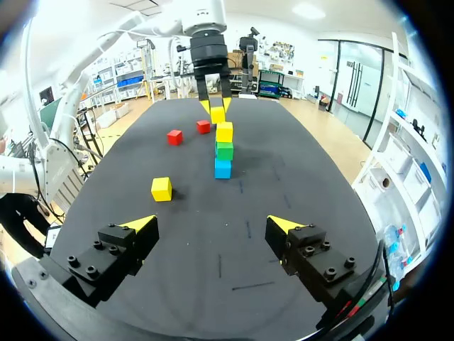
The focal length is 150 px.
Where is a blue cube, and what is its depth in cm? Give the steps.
Location: (223, 167)
Edge pixels: (223, 160), (223, 178)
Size in pixels = 178 - 160 = 18 px
Real size ≈ 3.5 cm
Distance from the camera = focal length × real size / size in pixels = 150 × 3.5 / 18 = 29.2 cm
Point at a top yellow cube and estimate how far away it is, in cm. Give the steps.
Location: (224, 129)
Edge pixels: (224, 122), (224, 141)
Size in pixels = 141 - 122 = 19 px
Real size ≈ 3.7 cm
Distance from the camera = focal length × real size / size in pixels = 150 × 3.7 / 19 = 29.2 cm
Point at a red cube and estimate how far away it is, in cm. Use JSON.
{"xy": [175, 135], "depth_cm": 37.5}
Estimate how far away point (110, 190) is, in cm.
26.3
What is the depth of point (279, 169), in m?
0.320
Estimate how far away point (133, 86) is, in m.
3.586
